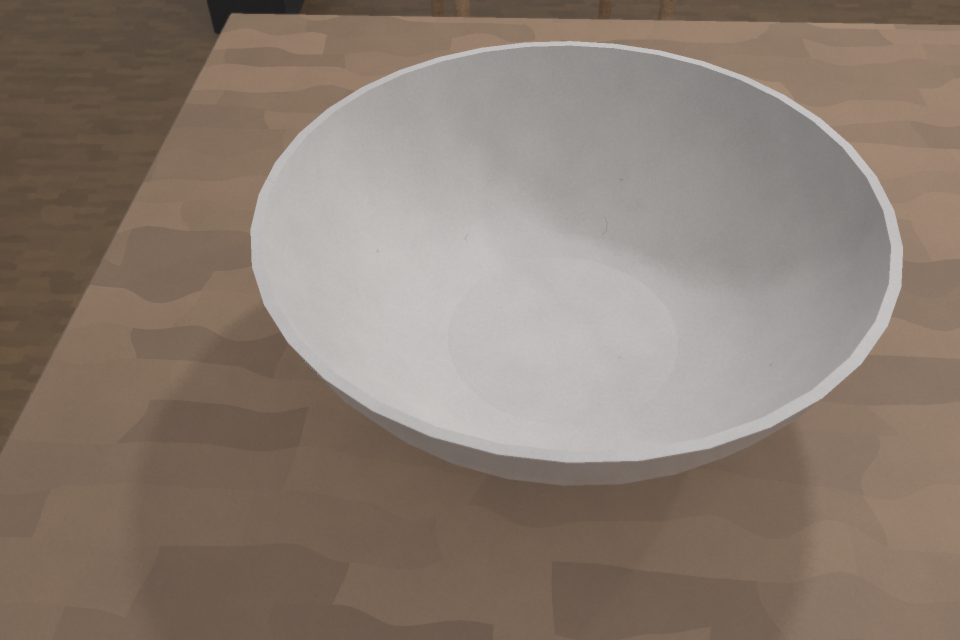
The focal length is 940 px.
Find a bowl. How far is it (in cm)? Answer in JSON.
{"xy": [576, 259], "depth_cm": 32.7}
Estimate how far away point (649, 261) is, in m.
0.323
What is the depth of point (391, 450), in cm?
27.7
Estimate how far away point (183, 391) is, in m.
0.294
